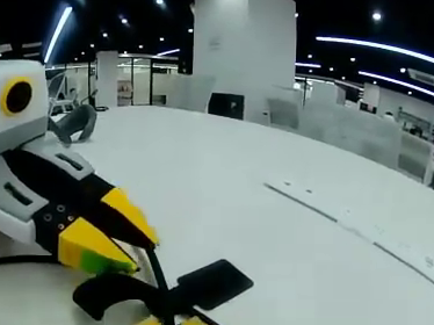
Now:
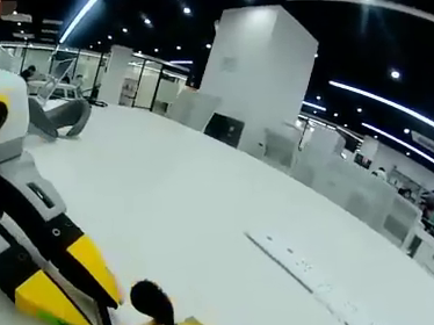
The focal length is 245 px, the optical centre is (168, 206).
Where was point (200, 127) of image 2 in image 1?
[202, 108]
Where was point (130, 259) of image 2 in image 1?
[164, 219]
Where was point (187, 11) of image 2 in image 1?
[160, 1]
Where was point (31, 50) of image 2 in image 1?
hidden
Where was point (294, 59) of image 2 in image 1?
[276, 23]
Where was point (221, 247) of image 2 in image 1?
[243, 197]
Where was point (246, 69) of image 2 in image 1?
[232, 43]
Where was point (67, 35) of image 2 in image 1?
[50, 54]
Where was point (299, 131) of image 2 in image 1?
[300, 93]
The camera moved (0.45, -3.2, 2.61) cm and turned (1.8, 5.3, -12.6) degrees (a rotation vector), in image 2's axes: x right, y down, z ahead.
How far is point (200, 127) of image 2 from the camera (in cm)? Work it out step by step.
Same point in image 1: (202, 108)
Lens distortion: too large to triangulate
Depth by eye ≈ 143.6 cm
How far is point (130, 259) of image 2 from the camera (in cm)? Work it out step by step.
Same point in image 1: (164, 219)
Lens distortion: small
Corrected for the turn = (164, 219) rotated by (-1.8, -5.3, 12.6) degrees = (138, 223)
Shift in y = 223 − 259 = -36 px
Pixels from centre = 223 − 206 = 17 px
Depth = (focal length × move down − pixels from centre × move ahead) / shift = (245 × (-3.2) − 17 × 2.61) / (-36) = (-784 − 44.37) / (-36) = -828.37 / (-36) = 23.0 cm
